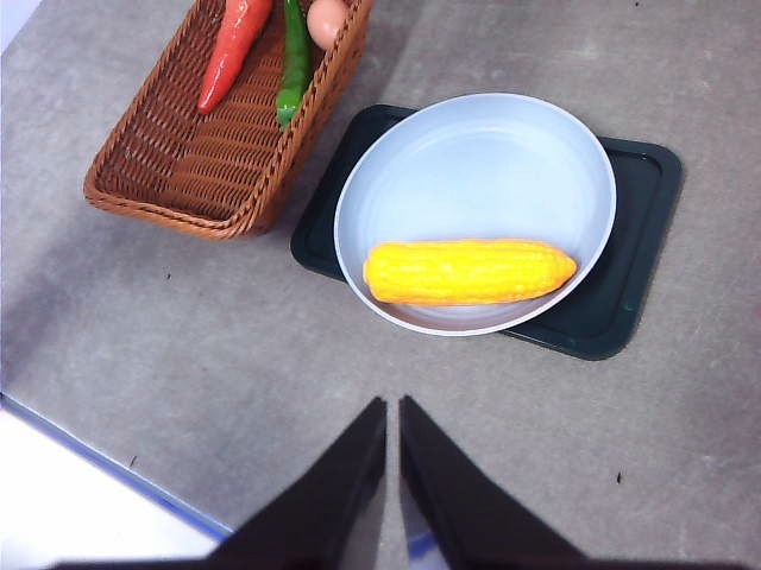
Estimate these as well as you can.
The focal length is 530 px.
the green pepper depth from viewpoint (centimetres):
48
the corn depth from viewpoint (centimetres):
34
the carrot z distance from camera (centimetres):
51
